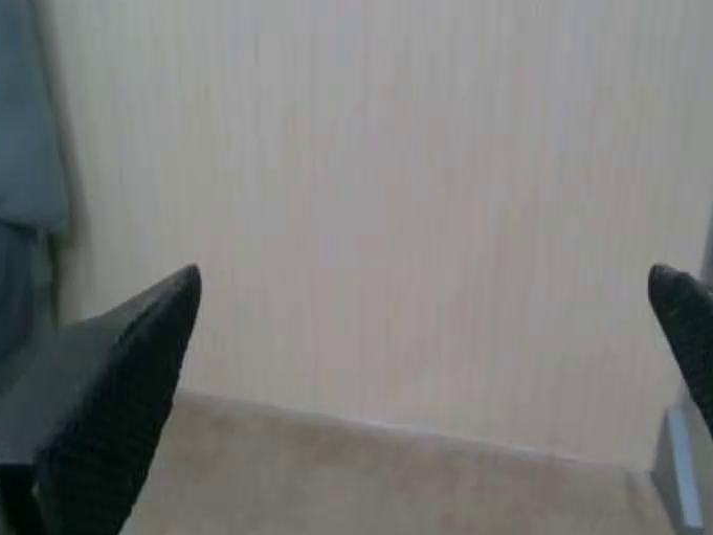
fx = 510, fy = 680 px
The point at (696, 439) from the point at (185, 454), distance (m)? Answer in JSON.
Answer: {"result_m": 0.96}
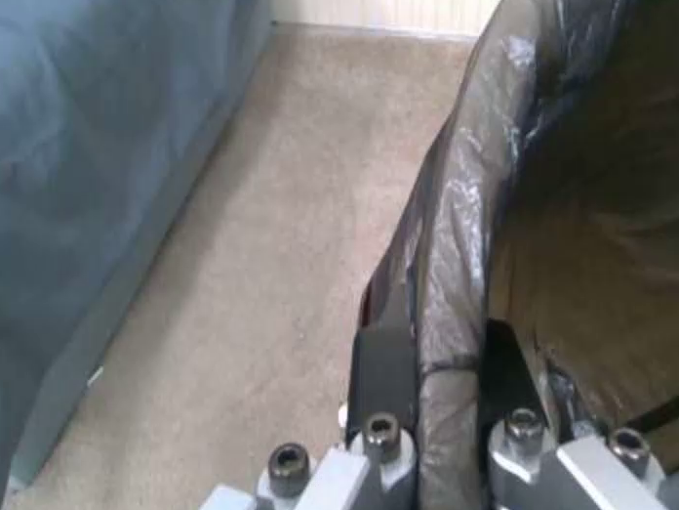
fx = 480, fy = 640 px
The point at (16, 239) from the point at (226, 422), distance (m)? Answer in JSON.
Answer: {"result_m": 0.26}
